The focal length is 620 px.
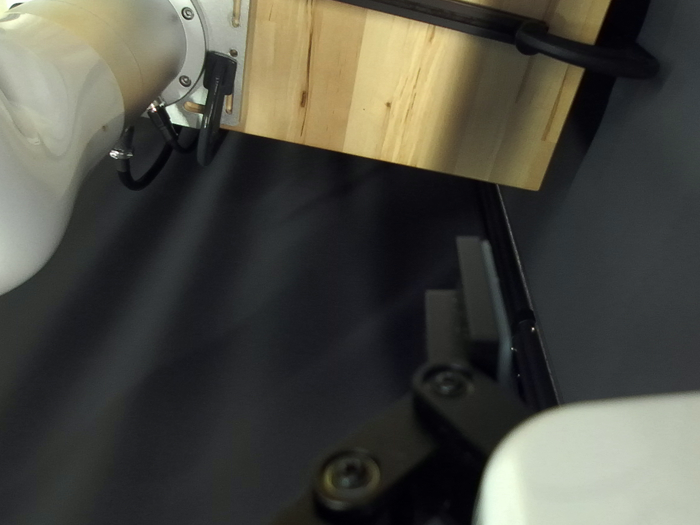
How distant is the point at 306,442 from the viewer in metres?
0.607

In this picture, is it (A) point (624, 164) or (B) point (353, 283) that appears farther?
(B) point (353, 283)

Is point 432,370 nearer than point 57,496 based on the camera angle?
Yes

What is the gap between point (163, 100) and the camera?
0.550 m

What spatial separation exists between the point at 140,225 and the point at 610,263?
544 millimetres

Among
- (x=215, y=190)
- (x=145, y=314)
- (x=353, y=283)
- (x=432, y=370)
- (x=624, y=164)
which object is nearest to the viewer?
(x=432, y=370)

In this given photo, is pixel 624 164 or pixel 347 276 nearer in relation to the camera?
pixel 624 164

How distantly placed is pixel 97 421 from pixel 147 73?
0.330 meters

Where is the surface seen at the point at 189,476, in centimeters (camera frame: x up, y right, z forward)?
(-19.2, -14.2, 57.3)

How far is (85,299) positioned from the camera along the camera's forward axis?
0.698 m

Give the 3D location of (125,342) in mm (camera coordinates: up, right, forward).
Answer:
(-82, -228, 665)

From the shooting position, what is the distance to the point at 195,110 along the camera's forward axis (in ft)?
1.839

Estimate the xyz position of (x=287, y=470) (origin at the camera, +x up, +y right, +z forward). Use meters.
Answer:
(-0.193, -0.057, 0.586)

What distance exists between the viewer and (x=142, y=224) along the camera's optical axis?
2.586 feet

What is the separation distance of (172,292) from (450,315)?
63.1cm

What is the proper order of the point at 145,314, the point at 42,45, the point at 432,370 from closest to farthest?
1. the point at 432,370
2. the point at 42,45
3. the point at 145,314

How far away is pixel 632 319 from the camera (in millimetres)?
559

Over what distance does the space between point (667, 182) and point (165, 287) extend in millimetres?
529

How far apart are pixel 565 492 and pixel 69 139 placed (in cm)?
33.5

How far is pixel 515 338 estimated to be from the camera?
737 millimetres

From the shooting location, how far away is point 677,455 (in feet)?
0.222

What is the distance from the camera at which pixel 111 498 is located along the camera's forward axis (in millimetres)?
552

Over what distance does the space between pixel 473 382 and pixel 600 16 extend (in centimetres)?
48.7
